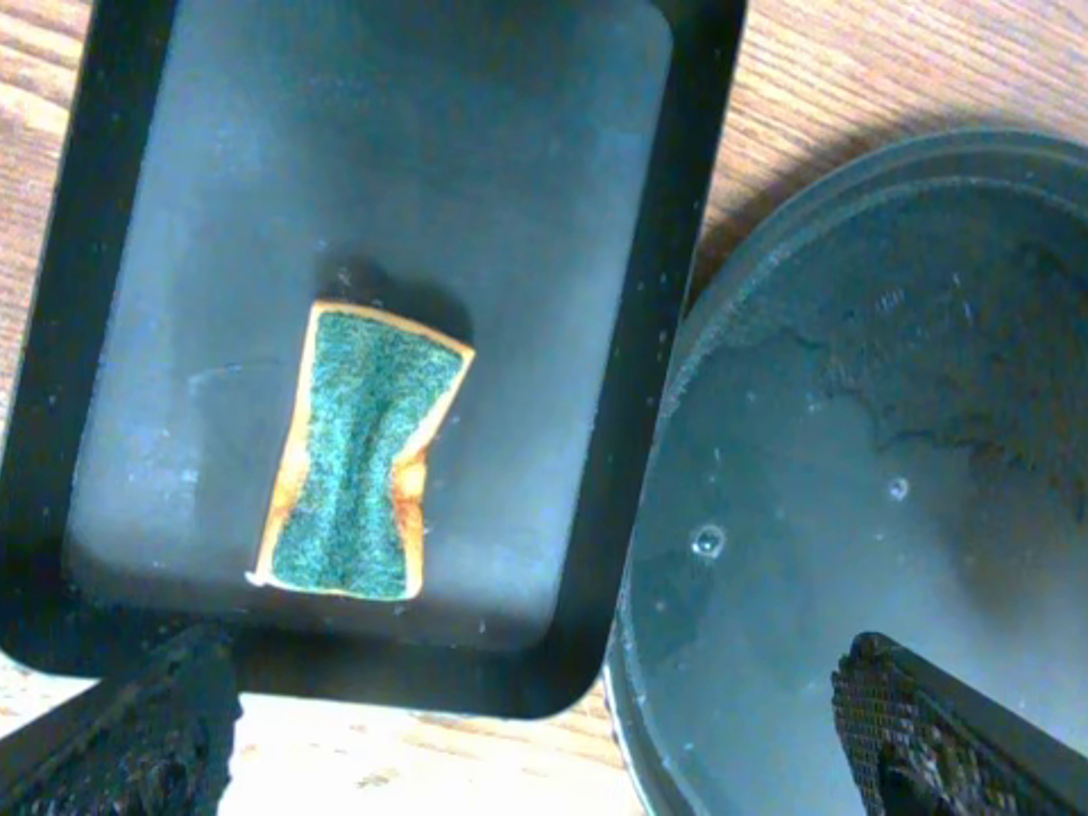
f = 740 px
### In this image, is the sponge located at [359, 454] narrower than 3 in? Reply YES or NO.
YES

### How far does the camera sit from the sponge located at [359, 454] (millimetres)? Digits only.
235

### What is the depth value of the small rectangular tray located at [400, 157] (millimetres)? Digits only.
258

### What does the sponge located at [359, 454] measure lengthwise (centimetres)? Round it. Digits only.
9

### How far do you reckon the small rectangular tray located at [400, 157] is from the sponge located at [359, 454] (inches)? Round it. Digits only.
4

